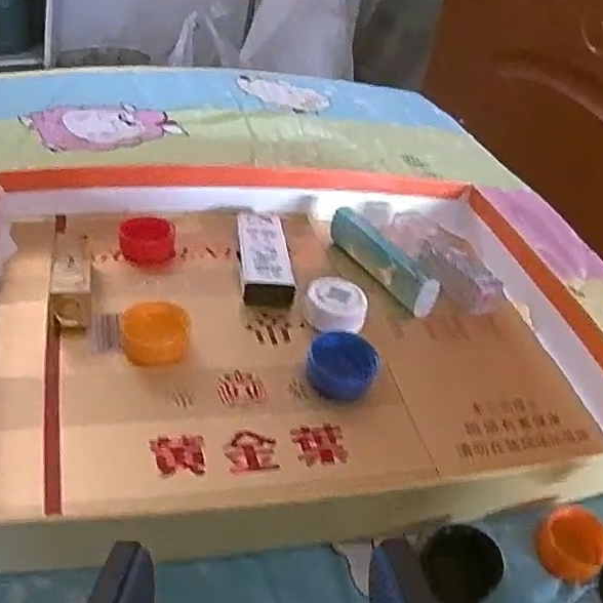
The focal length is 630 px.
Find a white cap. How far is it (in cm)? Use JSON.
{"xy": [336, 303], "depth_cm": 29.3}
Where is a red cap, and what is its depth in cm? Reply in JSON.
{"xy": [147, 239], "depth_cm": 33.0}
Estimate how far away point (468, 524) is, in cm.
21.8
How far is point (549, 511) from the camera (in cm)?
24.2
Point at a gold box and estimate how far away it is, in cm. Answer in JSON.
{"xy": [70, 290], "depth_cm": 25.8}
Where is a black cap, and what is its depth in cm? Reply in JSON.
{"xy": [463, 564], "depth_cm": 21.2}
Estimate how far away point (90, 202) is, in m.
0.340
